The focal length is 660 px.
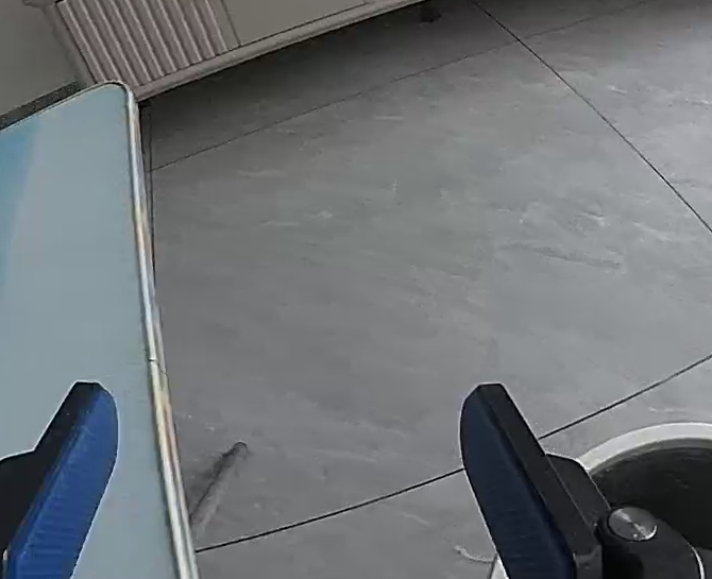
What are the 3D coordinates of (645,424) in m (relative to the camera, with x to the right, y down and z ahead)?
(0.326, 0.155, 0.676)

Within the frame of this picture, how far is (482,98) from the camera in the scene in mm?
1135

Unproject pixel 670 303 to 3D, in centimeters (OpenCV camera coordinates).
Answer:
(40.1, 2.5, 76.9)

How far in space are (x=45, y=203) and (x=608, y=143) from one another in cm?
86.9

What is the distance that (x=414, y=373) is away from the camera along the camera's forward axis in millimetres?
795

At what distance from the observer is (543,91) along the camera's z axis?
1.105 meters

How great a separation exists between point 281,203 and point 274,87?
1.244 ft

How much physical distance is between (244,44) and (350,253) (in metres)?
0.511

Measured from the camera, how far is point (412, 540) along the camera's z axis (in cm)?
65.7

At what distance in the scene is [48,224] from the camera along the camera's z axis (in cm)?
37.6

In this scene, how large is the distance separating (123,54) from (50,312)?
95.7cm

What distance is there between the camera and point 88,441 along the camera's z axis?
98 mm

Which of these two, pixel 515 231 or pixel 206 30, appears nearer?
pixel 515 231

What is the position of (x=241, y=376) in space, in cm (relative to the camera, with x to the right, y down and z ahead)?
(-14.8, 11.6, 84.8)

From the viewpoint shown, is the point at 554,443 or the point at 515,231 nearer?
the point at 554,443

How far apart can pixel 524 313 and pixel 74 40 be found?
91.7 cm

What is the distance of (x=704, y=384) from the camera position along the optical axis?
0.687 metres

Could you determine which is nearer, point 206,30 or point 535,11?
point 206,30

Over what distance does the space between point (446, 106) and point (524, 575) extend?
3.686 feet

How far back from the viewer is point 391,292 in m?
0.885

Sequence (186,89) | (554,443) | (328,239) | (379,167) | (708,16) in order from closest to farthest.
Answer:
(554,443) < (328,239) < (379,167) < (708,16) < (186,89)

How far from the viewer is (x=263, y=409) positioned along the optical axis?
0.806 meters

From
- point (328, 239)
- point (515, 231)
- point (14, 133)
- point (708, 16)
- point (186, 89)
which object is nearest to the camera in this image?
point (14, 133)
